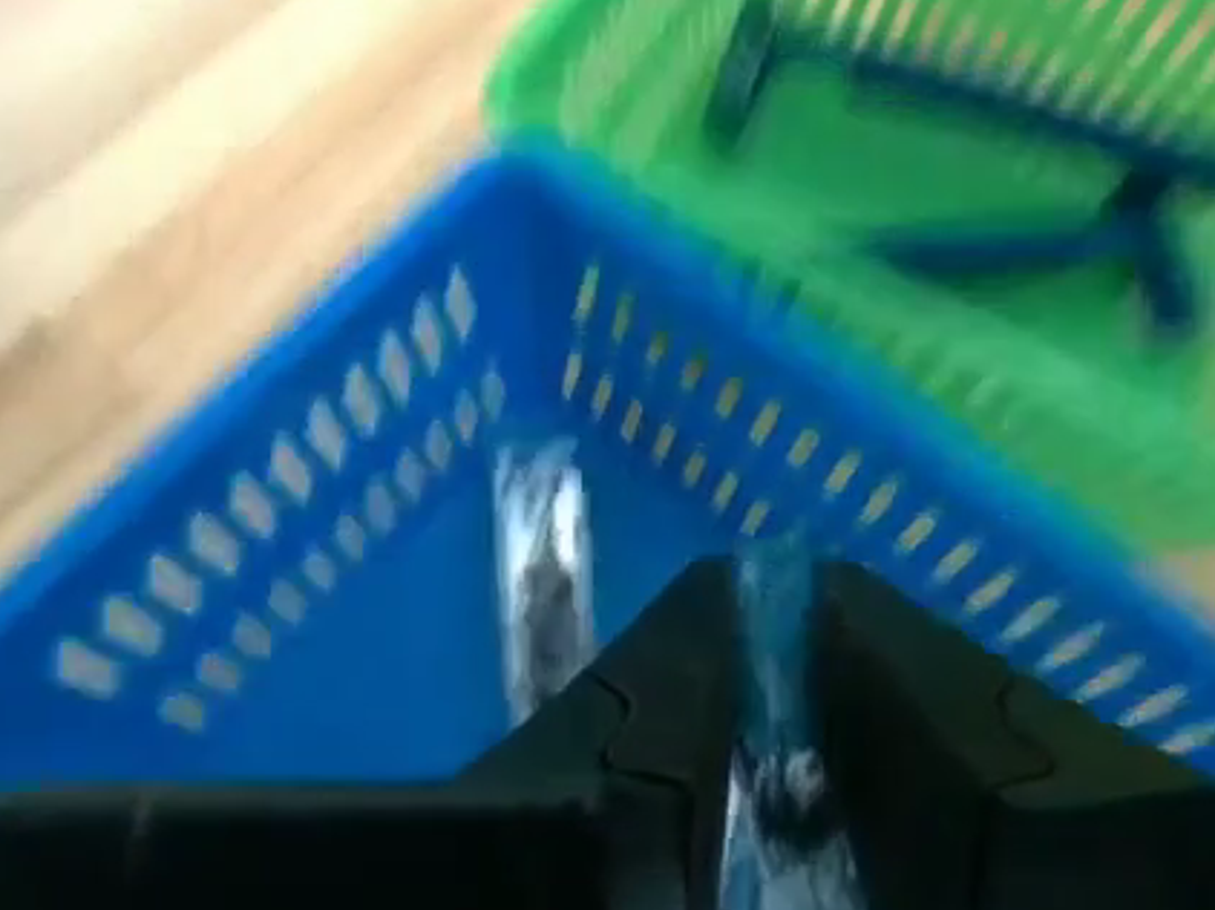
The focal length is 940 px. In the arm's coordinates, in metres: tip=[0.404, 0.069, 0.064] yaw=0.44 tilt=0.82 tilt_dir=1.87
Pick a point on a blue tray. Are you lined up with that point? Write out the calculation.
Blue tray: pixel (240, 634)
Spot straight below the gripper: (694, 708)
Offset right in the image ≈ -0.075 m
Offset up in the image ≈ 0.005 m
Image right, in the arm's axes = (cos(yaw), sin(yaw)) = (cos(0.44), sin(0.44)) = (0.905, 0.426)
Image up, in the arm's axes = (-sin(yaw), cos(yaw)) = (-0.426, 0.905)
Move = offset right × image right + offset up × image up = -0.075 × (0.905, 0.426) + 0.005 × (-0.426, 0.905) = (-0.070, -0.027) m
Target = tip + move = (0.404, 0.069) + (-0.070, -0.027) = (0.334, 0.042) m
Length of the move = √((-0.070)² + (-0.027)²) = 0.075 m
Lined up (within 0.02 m)? 0.075 ≥ 0.02, so no
